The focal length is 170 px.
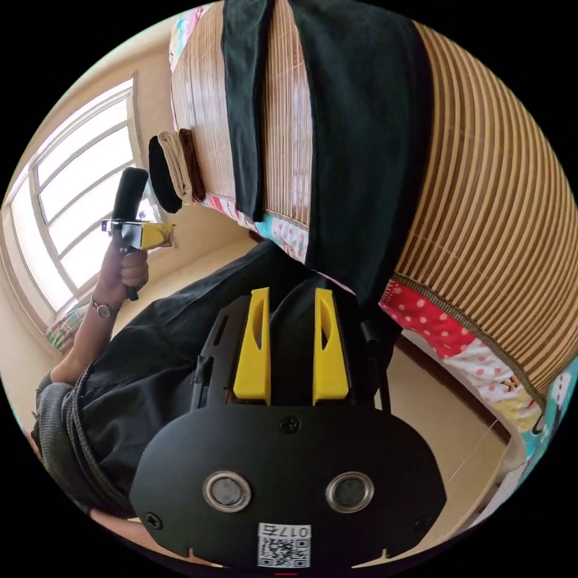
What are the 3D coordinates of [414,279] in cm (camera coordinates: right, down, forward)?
(10.3, -1.4, 12.0)

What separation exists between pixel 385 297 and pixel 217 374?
6.15 inches

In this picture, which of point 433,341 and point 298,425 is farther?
point 433,341

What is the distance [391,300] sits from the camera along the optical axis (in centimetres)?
14.7

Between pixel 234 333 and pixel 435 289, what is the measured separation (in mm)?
147

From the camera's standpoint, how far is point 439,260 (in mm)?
96

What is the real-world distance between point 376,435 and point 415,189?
0.472 ft

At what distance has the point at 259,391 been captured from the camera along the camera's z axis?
0.198 ft

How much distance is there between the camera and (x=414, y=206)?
96 mm

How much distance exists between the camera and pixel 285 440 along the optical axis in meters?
0.04

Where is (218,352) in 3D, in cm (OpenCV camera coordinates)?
(-3.5, 2.7, 7.4)

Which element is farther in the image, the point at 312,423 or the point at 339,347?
the point at 339,347

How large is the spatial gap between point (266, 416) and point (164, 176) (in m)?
0.83

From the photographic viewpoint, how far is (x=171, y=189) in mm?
517

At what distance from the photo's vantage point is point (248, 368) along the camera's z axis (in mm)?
69

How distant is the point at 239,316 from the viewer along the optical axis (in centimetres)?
9.4

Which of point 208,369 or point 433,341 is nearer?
point 208,369

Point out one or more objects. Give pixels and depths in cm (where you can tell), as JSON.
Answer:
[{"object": "wide leg", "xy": [360, 150]}, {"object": "window", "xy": [71, 198]}, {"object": "patterned bedsheet", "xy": [421, 306], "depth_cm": 12.2}]
